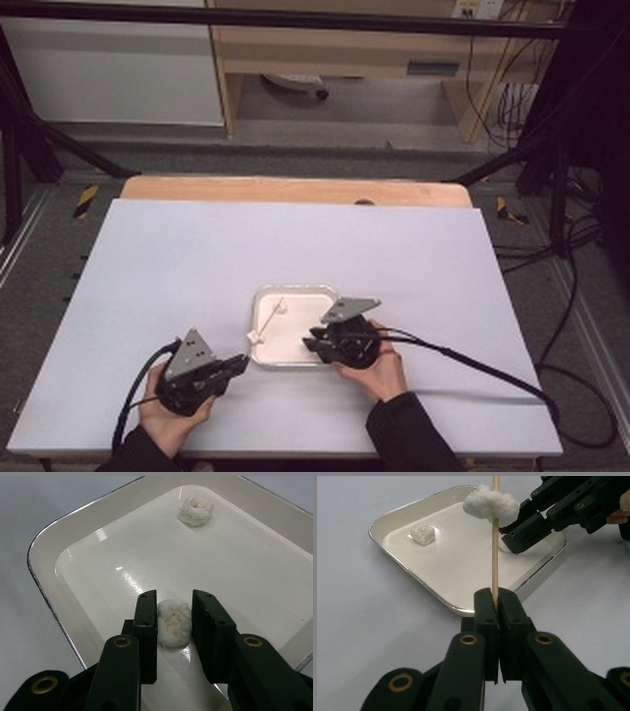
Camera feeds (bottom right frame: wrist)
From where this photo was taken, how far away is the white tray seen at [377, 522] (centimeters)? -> Approximately 20.2 cm.
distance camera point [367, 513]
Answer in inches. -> I'd estimate 9.4 in.
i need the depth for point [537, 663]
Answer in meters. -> About 0.061 m.
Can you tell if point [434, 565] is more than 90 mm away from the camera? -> yes
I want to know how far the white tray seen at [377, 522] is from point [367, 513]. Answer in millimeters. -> About 53 mm, straight-line.
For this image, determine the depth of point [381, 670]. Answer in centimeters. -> Somewhere near 13.3 cm.
